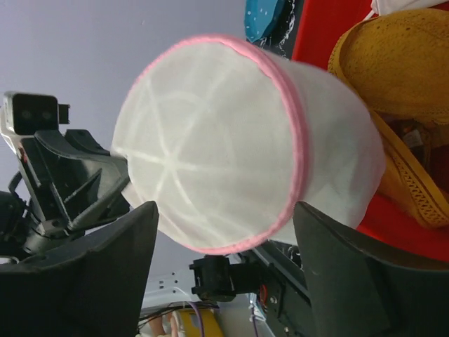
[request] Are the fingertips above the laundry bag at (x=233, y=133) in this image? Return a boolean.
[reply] false
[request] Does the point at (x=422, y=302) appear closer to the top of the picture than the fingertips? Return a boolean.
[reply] false
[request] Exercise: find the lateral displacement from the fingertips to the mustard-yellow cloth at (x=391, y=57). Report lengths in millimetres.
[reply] 135 millimeters to the right
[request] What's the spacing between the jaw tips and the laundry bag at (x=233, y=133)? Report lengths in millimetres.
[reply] 43 millimeters
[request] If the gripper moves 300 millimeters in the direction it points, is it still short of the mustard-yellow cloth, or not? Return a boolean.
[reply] false
